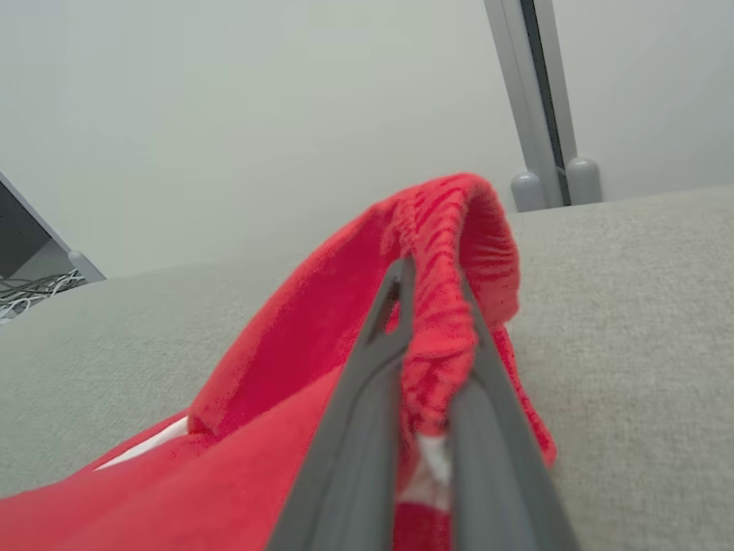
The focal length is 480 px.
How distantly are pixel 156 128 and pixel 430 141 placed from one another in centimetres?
42.2

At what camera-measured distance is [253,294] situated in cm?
38.9

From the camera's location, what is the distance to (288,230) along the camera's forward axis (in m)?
0.796

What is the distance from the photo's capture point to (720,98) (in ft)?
1.503

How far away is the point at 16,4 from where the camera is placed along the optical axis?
2.230ft

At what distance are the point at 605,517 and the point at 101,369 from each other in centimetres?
36.0

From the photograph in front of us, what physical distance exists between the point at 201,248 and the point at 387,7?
554mm

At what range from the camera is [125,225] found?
0.924 m

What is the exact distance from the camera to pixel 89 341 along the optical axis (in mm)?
439

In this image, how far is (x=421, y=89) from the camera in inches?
22.40

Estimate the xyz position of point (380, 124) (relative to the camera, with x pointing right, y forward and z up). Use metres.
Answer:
(0.017, 0.616, 0.200)

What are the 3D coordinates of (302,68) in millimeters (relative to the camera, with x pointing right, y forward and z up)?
(-82, 604, 265)

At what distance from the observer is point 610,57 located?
0.477 m

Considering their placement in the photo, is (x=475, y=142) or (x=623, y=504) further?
(x=475, y=142)

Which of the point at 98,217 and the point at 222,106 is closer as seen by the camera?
the point at 222,106

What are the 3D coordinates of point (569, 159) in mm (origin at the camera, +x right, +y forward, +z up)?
(255, 568, 147)

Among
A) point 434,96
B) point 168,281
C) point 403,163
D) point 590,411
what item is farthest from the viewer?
point 403,163

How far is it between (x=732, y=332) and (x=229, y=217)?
754 millimetres

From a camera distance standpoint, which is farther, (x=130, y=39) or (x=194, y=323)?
(x=130, y=39)

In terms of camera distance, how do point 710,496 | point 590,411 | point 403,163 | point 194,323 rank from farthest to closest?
point 403,163
point 194,323
point 590,411
point 710,496

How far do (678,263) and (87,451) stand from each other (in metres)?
0.351

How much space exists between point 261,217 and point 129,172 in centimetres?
23.4

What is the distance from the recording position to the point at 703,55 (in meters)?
0.441
